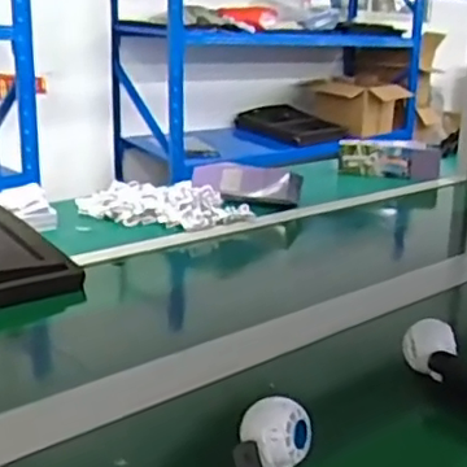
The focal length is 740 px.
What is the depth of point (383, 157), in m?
1.938
